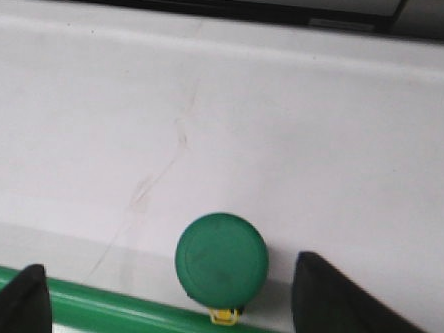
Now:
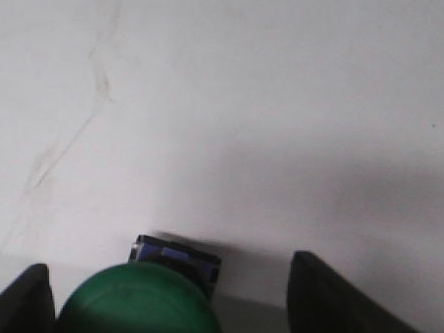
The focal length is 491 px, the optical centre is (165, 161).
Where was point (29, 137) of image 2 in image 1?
[134, 171]
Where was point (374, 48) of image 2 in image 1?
[355, 123]
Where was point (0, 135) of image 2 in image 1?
[115, 169]
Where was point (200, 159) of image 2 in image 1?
[245, 187]
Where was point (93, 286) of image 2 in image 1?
[199, 221]
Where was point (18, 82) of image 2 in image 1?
[128, 137]
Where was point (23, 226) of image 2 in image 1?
[128, 226]
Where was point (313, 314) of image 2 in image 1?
on the gripper
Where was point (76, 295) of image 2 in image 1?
[189, 227]
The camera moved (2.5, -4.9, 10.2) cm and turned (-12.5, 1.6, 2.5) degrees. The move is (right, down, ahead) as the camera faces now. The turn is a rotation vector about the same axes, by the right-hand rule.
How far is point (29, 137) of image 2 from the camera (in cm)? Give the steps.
Match in image 1: (134, 171)
Lens distortion: small
With the camera's turn undone = (134, 171) rotated by (12.5, -1.6, -2.5) degrees = (118, 64)
Shift in x = 118 - 29 = 89 px
Pixels from centre = 118 - 165 = -47 px
Depth = (focal length · move right - pixels from centre · move ahead) / shift = (491 · 2.5 - (-47) · 10.2) / 89 = (1227.5 - (-479.4)) / 89 = 1706.9 / 89 = 19.2 cm
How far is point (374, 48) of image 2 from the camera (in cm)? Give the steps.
Match in image 1: (355, 123)
Lens distortion: small
With the camera's turn undone = (355, 123) rotated by (12.5, -1.6, -2.5) degrees = (343, 4)
Shift in y = 4 - 48 = -44 px
Pixels from centre = 4 - 161 = -157 px
Depth = (focal length · move down - pixels from centre · move ahead) / shift = (491 · (-4.9) - (-157) · 10.2) / (-44) = (-2405.9 - (-1601.4)) / (-44) = -804.5 / (-44) = 18.3 cm
